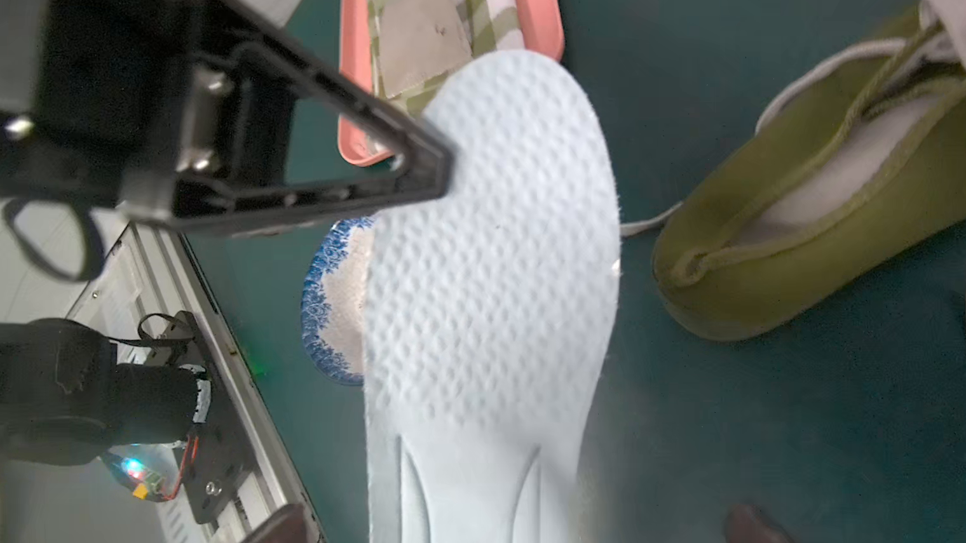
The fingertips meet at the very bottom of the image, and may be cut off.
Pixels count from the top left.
What's the depth to the insole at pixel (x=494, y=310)? Answer in centimetres. Reply in plain English.
=> The distance between the camera and the insole comes out to 13.7 cm.
What's the depth to the shoe? Answer in centimetres. Reply in plain English.
=> The distance between the camera and the shoe comes out to 18.7 cm.
lateral offset of the shoe from the gripper fingers? Answer in centimetres. Reply in plain English.
=> The side-to-side move that centers the gripper on the shoe is 14.4 cm right.
What move in the plane perpendicular to the gripper's axis makes the tool tip face the insole head-on? Answer in centimetres. Reply in plain English.
=> The planar move that aligns the end effector with the insole is 0.8 cm left and 2.1 cm up.
